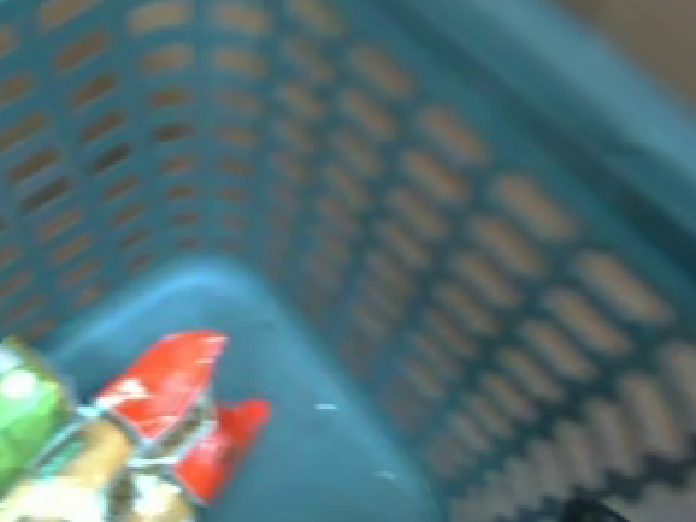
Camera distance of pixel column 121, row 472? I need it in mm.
361
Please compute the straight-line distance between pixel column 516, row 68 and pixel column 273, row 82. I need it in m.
0.124
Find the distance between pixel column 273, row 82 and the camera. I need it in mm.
328
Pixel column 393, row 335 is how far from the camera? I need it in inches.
14.6
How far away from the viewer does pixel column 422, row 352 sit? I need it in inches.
14.2
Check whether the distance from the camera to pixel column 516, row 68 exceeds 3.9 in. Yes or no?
yes
